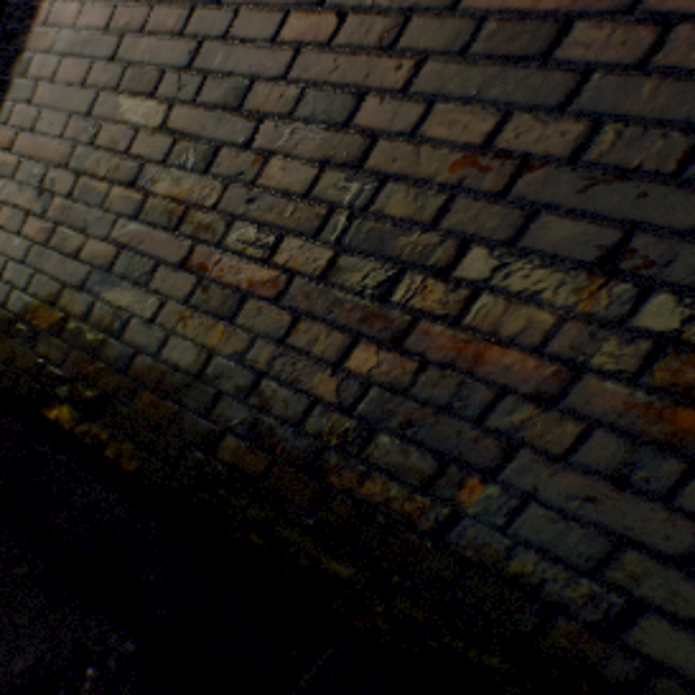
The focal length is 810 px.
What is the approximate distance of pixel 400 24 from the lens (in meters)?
1.57

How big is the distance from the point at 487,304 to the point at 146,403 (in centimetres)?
107

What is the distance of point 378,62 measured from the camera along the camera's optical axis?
1617 mm

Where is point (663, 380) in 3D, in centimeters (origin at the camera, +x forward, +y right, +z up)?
(130, 50, -4)

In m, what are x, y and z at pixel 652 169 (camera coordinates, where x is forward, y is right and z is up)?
(1.28, 0.49, 0.29)

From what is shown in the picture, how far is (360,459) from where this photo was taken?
1.71 metres

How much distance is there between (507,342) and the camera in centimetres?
147

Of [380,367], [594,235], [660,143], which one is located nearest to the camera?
[660,143]

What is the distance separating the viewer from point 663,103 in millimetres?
1256

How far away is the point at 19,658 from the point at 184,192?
1131 mm

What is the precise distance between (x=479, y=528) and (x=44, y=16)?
2028 mm

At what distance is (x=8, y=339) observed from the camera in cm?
265

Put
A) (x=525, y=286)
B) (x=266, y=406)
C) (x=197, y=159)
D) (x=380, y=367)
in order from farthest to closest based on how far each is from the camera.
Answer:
1. (x=197, y=159)
2. (x=266, y=406)
3. (x=380, y=367)
4. (x=525, y=286)

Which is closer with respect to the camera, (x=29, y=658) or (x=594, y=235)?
(x=594, y=235)

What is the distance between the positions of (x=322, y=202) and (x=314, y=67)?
30 centimetres

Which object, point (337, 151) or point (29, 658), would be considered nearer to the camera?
point (337, 151)

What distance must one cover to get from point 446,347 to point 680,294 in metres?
0.45

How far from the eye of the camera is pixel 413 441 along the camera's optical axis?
1619 millimetres

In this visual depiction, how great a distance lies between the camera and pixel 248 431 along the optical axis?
193cm

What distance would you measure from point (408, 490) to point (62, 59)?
169cm

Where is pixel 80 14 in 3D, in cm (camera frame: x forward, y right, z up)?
(232, -79, 100)

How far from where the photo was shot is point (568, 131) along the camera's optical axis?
1363 mm
